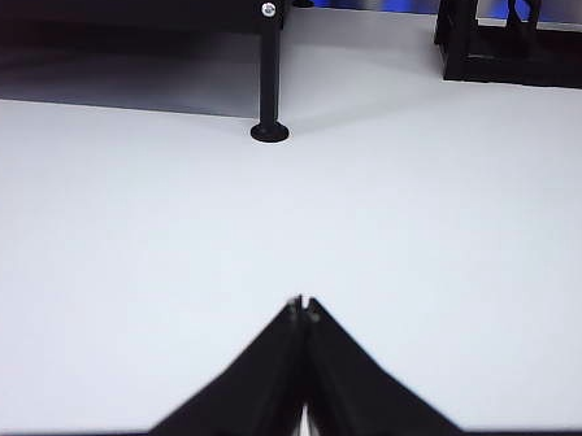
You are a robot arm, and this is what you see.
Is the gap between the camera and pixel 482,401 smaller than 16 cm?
No.

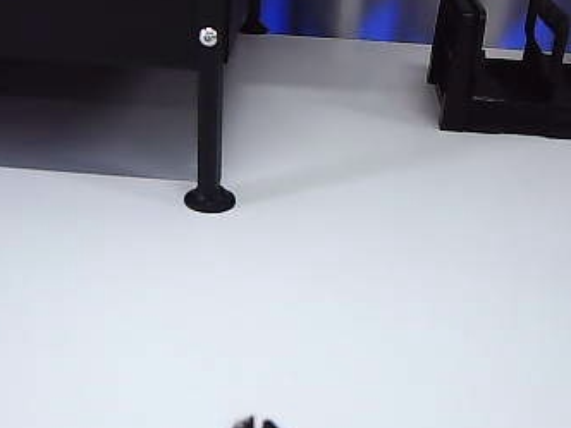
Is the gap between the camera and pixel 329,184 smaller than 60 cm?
Yes.

